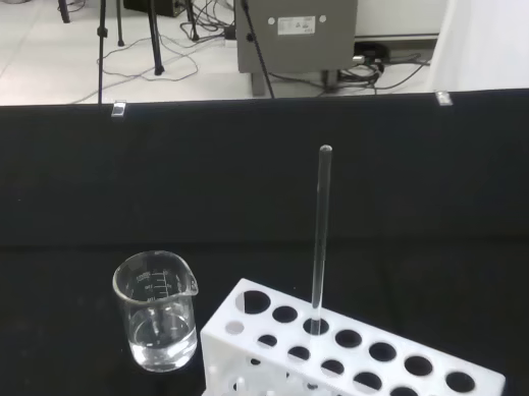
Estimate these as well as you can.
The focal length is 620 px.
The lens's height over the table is 0.482 meters.
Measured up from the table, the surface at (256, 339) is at 0.089 meters.
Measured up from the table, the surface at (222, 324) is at 0.089 meters.
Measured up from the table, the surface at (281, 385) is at 0.063 meters.
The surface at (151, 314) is 0.080 meters above the table.
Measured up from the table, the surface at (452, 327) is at 0.000 meters.
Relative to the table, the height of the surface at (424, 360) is 0.085 meters.
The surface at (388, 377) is 0.092 meters above the table.
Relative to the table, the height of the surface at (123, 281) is 0.085 meters.
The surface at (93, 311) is 0.000 meters above the table.
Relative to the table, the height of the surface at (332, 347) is 0.091 meters.
